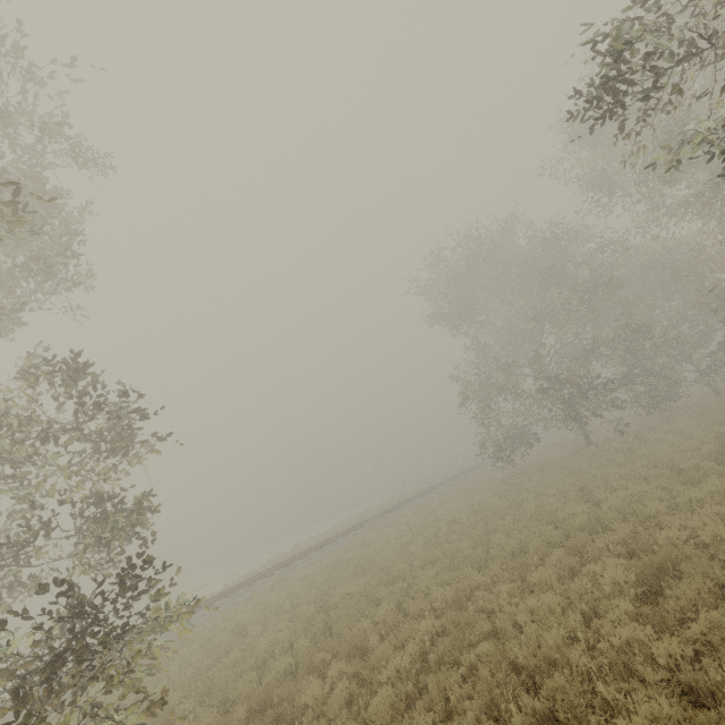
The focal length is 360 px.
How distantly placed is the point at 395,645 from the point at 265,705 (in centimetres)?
301

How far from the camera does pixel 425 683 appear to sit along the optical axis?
21.9 feet

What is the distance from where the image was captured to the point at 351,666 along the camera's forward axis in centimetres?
774

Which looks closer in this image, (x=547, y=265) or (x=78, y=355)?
(x=78, y=355)

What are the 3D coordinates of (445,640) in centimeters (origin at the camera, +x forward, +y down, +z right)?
(707, 542, 162)

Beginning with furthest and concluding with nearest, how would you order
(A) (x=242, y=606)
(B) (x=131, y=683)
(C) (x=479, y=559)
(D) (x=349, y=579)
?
1. (A) (x=242, y=606)
2. (D) (x=349, y=579)
3. (C) (x=479, y=559)
4. (B) (x=131, y=683)

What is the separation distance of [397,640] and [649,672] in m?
5.04

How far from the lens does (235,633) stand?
13.7 m

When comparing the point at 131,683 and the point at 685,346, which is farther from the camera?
the point at 685,346

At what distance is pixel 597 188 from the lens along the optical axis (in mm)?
18656

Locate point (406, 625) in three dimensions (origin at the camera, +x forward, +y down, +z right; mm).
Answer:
(8695, 6318, 1046)

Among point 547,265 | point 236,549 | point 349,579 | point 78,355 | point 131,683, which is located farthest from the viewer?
point 236,549

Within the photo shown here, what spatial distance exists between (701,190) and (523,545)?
44.4 feet

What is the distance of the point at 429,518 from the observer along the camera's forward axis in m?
21.5

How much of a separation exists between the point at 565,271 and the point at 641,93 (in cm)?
1622

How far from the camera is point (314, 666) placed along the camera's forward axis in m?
8.63

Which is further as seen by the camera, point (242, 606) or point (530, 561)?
point (242, 606)

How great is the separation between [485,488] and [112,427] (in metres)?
22.3

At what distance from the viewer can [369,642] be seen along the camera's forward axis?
8578 mm

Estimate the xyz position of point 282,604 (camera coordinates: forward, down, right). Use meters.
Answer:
(15.58, 10.39, -3.43)

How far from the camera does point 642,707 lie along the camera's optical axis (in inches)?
154
